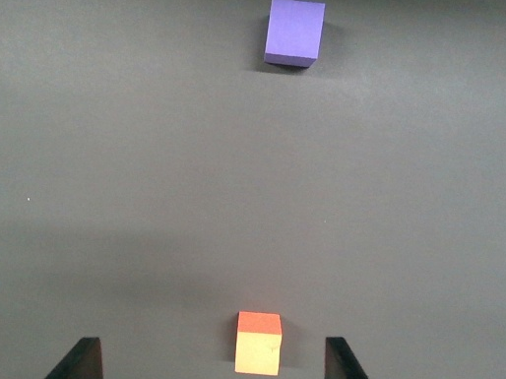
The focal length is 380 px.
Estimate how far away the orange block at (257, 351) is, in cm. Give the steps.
True size ≈ 8.3 cm
Edge pixels: (256, 373), (261, 313)
Apparent size = √((261 − 256)² + (373 − 313)²) = 60 px
Distance from the camera = focal length × true size ÷ apparent size = 380 × 8.3 ÷ 60 = 52.6 cm
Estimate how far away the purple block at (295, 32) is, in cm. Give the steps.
True size ≈ 6.1 cm
Edge pixels: (267, 29), (320, 36)
Apparent size = √((320 − 267)² + (36 − 29)²) = 53 px
Distance from the camera = focal length × true size ÷ apparent size = 380 × 6.1 ÷ 53 = 43.7 cm
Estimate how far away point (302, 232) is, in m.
0.54
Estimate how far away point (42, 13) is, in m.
0.50
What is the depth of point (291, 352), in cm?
58.2
